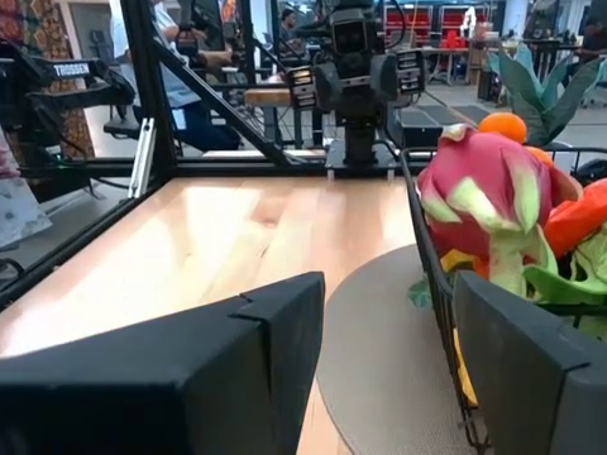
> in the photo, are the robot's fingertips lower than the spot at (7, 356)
No.
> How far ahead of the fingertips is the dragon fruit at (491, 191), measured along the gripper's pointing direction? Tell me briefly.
Close to 5.5 inches.
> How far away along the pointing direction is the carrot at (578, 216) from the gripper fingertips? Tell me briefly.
Looks like 6.8 inches.
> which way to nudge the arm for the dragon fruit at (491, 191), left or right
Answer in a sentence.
The answer is right.
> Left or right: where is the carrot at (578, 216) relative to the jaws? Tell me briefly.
Right.
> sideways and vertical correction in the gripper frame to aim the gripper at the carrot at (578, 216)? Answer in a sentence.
Shift 5.8 inches right and 1.4 inches down.
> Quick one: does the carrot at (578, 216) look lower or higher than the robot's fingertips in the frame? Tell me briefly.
The carrot at (578, 216) is higher in the frame.
